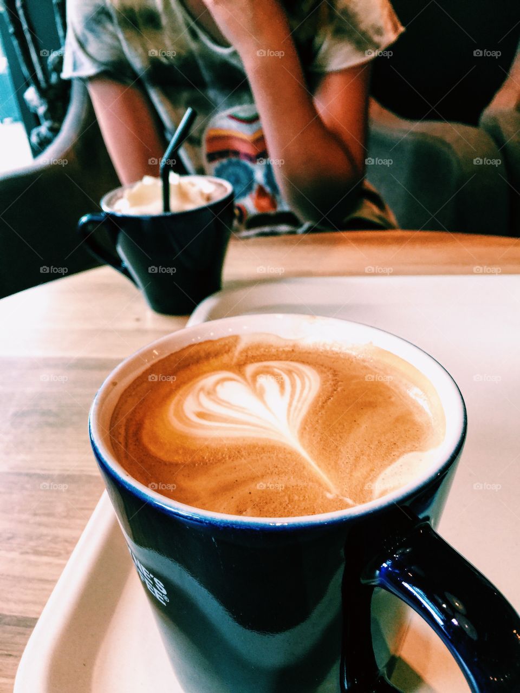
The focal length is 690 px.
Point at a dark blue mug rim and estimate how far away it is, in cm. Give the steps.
Location: (274, 521)
Endpoints: (99, 463), (460, 452)
Span in pixels = sqrt((460 - 99)**2 + (463 - 452)**2) = 361 px
Real span ~ 10.5 cm
Depth = focal length * real span / span in pixels = 690 * 10.5 / 361 = 20.1 cm
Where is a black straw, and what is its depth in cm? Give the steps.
Location: (173, 151)
Endpoints: (163, 210), (189, 108)
Span in pixels = sqrt((189 - 163)**2 + (210 - 108)**2) = 105 px
Real span ~ 7.0 cm
Depth = focal length * real span / span in pixels = 690 * 7.0 / 105 = 46.0 cm
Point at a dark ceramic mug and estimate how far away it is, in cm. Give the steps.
Location: (165, 248)
Endpoints: (82, 238), (225, 255)
Span in pixels = sqrt((225 - 82)**2 + (255 - 238)**2) = 144 px
Real span ~ 9.5 cm
Depth = focal length * real span / span in pixels = 690 * 9.5 / 144 = 45.5 cm
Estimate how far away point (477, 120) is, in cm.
65.4
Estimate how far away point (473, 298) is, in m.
0.418
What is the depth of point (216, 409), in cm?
27.8
